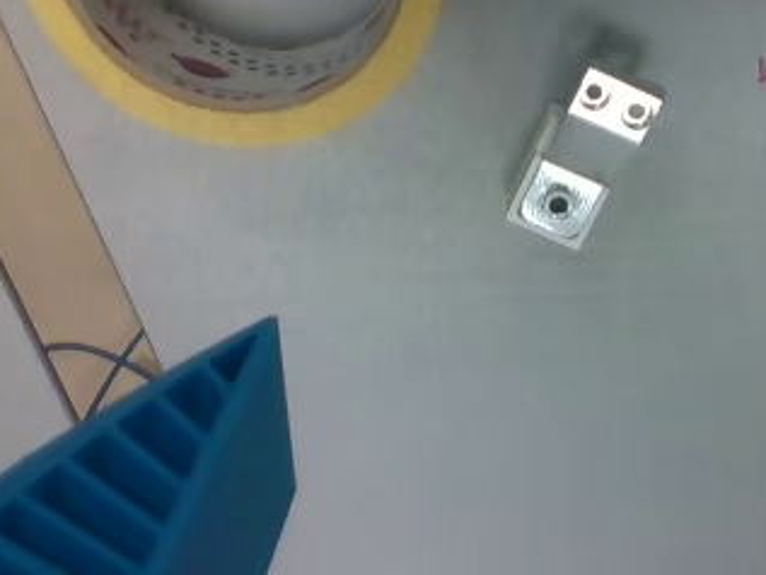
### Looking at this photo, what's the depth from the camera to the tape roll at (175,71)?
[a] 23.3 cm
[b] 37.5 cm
b

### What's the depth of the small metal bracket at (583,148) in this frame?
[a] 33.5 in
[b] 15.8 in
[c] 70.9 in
b

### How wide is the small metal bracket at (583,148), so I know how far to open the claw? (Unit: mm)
24 mm

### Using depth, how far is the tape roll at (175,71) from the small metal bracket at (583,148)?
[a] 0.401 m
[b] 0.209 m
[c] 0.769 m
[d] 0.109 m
d

